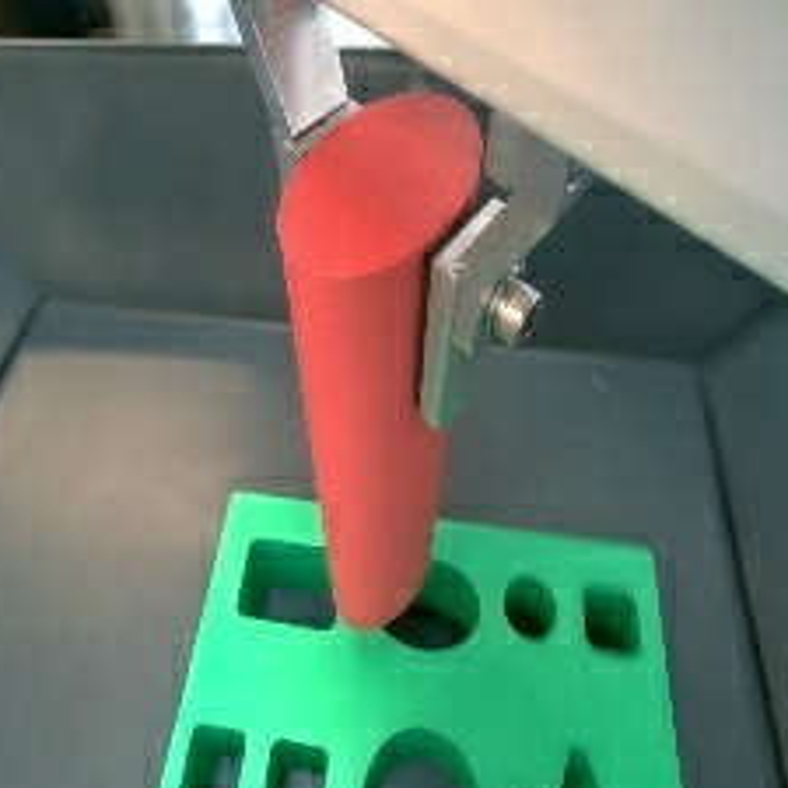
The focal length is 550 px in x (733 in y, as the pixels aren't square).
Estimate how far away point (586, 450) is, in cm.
37.7
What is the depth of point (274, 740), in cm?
25.6
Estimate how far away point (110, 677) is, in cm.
32.3
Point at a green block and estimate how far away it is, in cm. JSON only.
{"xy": [551, 688], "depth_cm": 25.9}
